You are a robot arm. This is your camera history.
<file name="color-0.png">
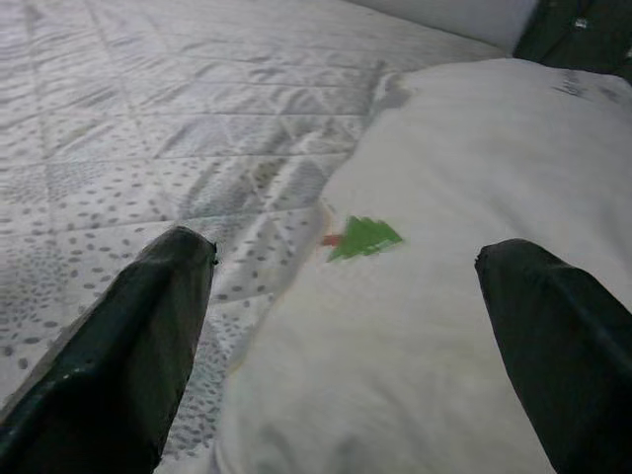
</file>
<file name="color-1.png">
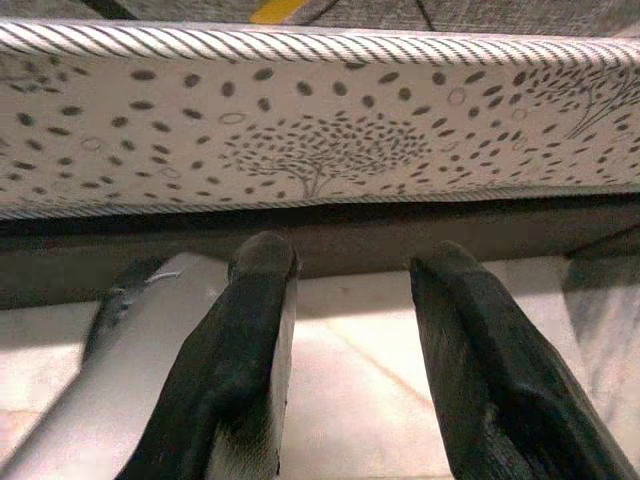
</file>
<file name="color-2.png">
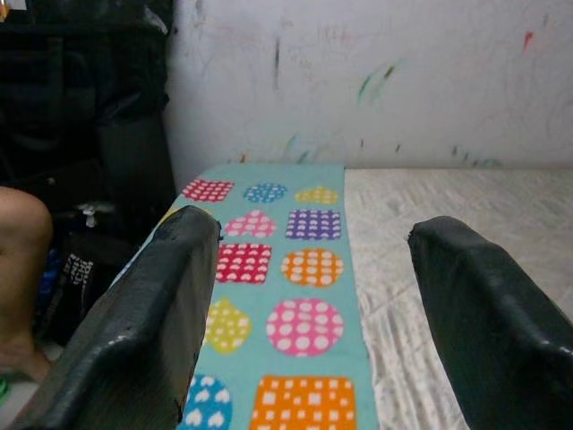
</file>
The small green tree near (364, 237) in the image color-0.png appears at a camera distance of 24 cm.
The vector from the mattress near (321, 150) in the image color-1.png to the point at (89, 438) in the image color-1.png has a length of 17 cm.
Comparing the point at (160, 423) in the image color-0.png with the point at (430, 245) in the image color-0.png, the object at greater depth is the point at (430, 245) in the image color-0.png.
